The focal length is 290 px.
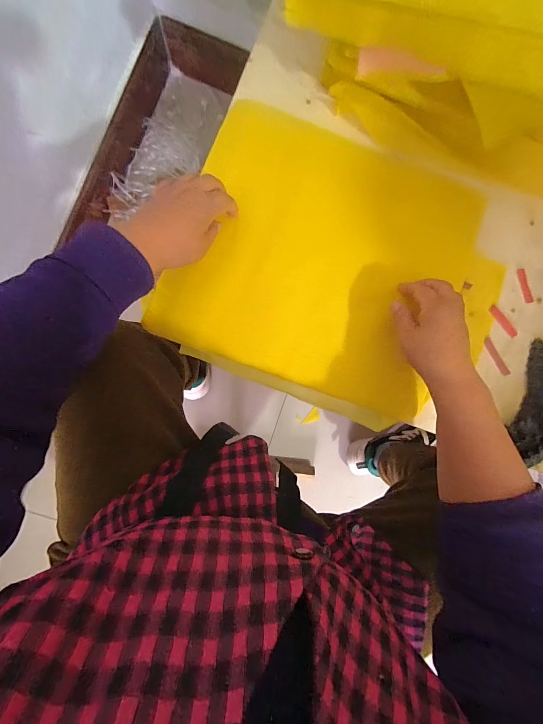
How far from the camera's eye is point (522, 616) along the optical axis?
0.745 ft

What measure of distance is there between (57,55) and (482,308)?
0.822 m

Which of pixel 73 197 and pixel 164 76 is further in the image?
pixel 164 76

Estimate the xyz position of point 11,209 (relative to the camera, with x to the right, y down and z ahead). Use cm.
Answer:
(-48.5, -28.4, 55.0)

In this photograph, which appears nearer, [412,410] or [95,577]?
[95,577]

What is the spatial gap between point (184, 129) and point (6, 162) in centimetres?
46.9

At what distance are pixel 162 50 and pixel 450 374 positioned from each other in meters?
1.041

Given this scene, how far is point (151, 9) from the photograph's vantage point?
68.7 centimetres

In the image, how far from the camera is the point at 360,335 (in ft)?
1.228

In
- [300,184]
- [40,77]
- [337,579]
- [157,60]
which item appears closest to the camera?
[337,579]

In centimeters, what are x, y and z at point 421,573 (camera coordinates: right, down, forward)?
(17.0, 23.9, 33.2)

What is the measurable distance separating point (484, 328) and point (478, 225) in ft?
0.447

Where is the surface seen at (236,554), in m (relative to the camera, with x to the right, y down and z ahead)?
(-0.024, 0.131, 0.201)

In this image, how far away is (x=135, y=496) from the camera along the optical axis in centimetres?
29.9

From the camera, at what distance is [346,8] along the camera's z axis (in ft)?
0.847

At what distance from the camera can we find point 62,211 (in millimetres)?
634

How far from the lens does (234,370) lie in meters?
0.385

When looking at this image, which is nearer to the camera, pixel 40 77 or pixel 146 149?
pixel 40 77

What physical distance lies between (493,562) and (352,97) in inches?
20.61

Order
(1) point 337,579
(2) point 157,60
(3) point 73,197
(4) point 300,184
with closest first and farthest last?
(1) point 337,579 < (4) point 300,184 < (3) point 73,197 < (2) point 157,60

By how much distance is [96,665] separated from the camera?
5.49 inches

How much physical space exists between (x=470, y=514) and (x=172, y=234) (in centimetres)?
39.2

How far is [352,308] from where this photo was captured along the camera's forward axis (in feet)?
1.228
